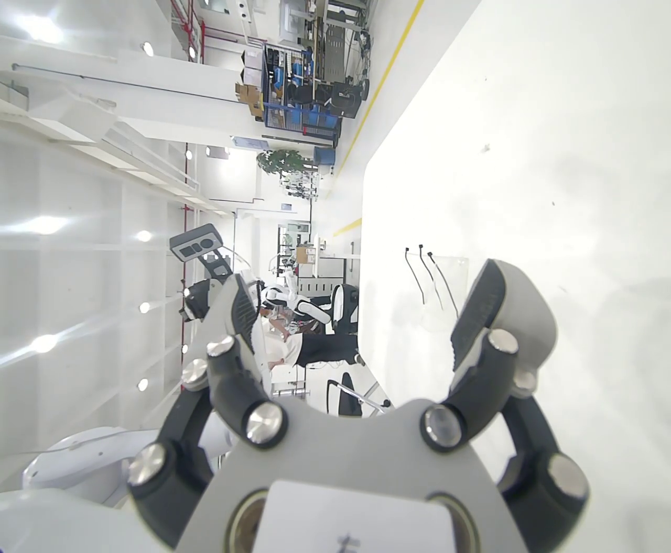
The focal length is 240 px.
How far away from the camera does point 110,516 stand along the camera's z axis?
10.92 inches

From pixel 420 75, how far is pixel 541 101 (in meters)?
2.050

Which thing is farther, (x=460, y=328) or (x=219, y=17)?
(x=219, y=17)

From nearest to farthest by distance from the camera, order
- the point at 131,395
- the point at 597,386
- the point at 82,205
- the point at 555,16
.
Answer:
1. the point at 597,386
2. the point at 555,16
3. the point at 82,205
4. the point at 131,395

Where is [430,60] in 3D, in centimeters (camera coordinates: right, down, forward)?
(52.5, -139.1, 163.9)

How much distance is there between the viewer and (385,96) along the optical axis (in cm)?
251.2

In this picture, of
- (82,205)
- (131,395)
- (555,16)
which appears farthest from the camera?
(131,395)

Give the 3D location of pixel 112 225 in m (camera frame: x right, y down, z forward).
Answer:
(-4.562, -0.616, 4.390)

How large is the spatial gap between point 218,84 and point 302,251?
3774 millimetres

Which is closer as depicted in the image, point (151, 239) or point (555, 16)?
point (555, 16)

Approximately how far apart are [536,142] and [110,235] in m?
6.278

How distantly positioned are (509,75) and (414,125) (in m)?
0.210

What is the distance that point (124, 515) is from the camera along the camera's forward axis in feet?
0.951

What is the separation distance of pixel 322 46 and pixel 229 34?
368.4cm

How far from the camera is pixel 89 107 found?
10.947 ft

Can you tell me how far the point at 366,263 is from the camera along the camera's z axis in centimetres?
69.1

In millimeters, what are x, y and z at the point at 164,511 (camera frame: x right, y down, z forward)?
(-44, 58, 53)

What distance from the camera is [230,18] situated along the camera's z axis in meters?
5.003

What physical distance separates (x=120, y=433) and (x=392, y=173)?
2.467ft

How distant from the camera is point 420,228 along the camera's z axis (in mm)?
388

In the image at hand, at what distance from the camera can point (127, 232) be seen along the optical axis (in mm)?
4735

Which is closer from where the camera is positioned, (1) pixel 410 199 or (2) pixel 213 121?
(1) pixel 410 199

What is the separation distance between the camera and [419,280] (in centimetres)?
38.3
